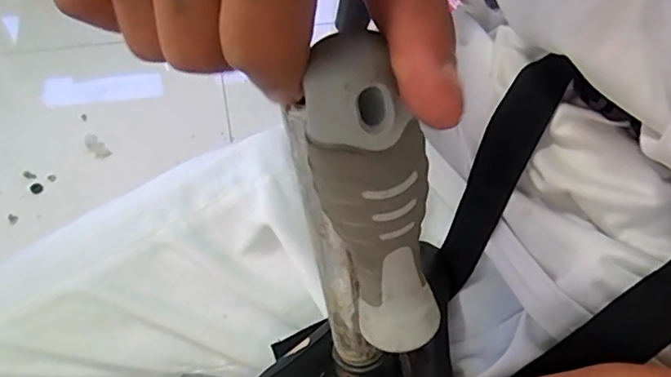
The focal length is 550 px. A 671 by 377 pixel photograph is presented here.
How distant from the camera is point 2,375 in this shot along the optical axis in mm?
383

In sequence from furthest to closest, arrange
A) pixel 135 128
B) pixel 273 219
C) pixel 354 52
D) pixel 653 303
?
pixel 135 128
pixel 273 219
pixel 653 303
pixel 354 52

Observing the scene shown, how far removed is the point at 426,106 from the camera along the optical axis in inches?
5.11

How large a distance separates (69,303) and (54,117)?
90.6cm

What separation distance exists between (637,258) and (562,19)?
12.7 centimetres

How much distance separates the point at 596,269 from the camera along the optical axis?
0.910 feet

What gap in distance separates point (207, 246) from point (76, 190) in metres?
0.786

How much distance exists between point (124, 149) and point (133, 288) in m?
0.790

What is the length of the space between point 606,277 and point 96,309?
32.3 cm

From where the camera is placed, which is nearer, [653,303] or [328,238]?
[328,238]

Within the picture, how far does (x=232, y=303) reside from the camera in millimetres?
380

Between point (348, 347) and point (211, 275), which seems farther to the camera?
point (211, 275)

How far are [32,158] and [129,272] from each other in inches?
34.18

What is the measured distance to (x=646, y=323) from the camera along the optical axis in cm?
25.4

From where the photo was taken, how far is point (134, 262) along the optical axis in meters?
0.384

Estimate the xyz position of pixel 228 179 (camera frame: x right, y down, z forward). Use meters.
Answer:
(-0.077, -0.007, 0.391)

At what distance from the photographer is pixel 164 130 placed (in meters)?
1.130

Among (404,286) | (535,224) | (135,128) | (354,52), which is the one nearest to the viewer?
(354,52)

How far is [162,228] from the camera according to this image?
1.254ft

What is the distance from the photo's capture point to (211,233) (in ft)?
1.256

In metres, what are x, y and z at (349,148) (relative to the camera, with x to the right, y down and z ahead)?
(0.004, -0.011, 0.147)

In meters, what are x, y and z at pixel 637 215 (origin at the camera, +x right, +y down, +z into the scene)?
(0.155, 0.014, 0.281)

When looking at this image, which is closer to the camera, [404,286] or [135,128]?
[404,286]
